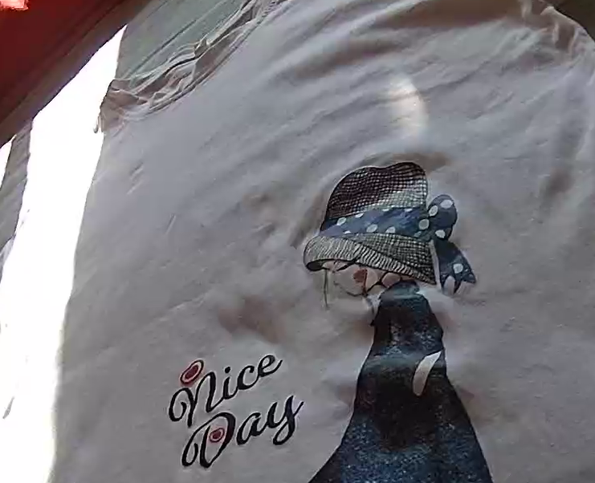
### What's the camera depth reading for pixel <279, 258>? (Unit: cm)
~27.3 cm

### What distance is there between pixel <416, 130> and pixel <417, 360>? (Unit: cm)
~10.7 cm

### How far is pixel <417, 360> from me, looking through this camera? (Unit: cm)
~20.1 cm

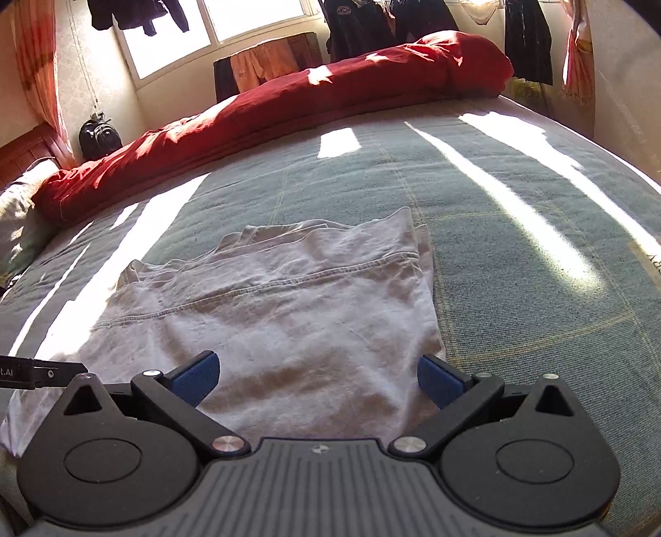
### What's the camera depth reading for pixel <336, 310>? (Unit: cm)
~19.9 cm

### What distance is there between pixel <82, 405> and pixel <432, 105>? (Unit: cm)
~76.8 cm

### How far is pixel <319, 250> from me, looking through this camera? (Unit: cm)
~25.3 cm

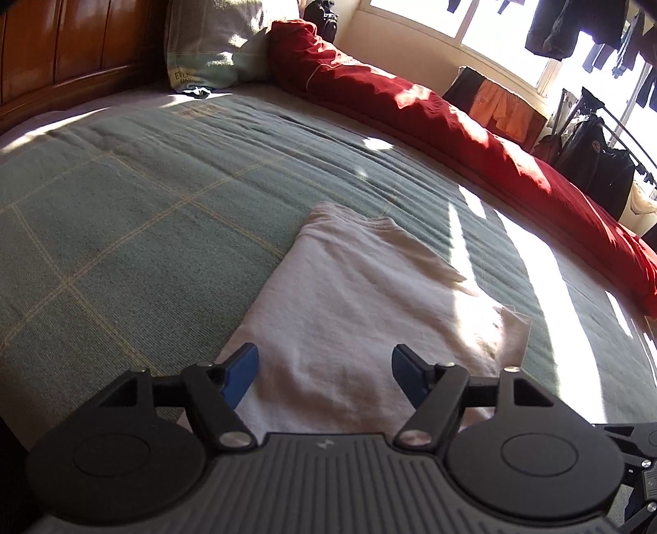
### What's the camera depth reading for pixel <202, 392>? (Unit: cm)
~8.0 cm

### What distance is there between pixel <210, 329> and pixel <202, 392>? (Unit: cm)
~11.0 cm

### How far is pixel <219, 231> from me, looking through this camera? (Unit: cm)
~25.0 cm

